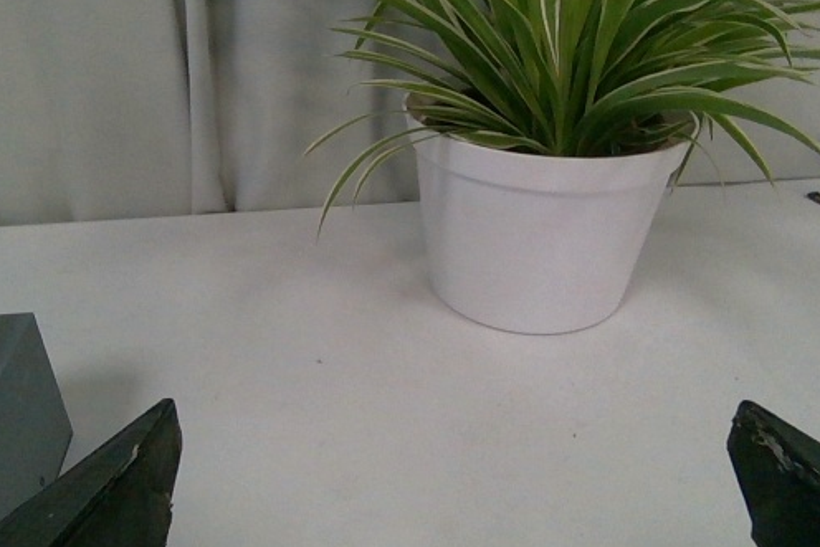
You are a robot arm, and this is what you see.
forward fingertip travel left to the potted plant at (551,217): 0.264 meters.
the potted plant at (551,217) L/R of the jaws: Right.
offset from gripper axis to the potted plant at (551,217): Right by 0.085 meters, down by 0.094 meters.
